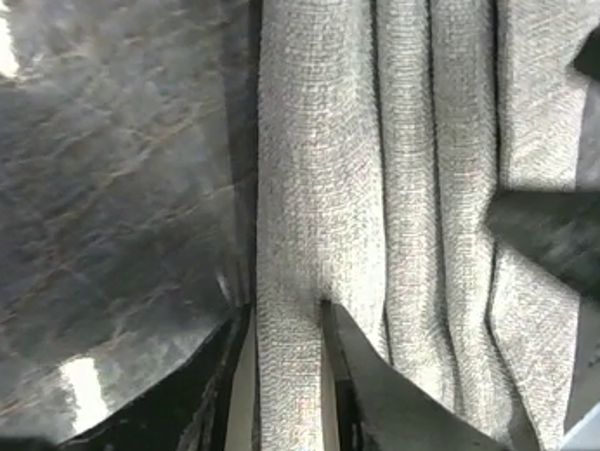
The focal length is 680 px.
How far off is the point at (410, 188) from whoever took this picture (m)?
0.154
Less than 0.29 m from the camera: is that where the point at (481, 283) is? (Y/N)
Y
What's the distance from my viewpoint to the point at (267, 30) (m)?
0.121
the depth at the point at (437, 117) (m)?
0.150
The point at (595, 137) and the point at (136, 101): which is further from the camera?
point at (595, 137)
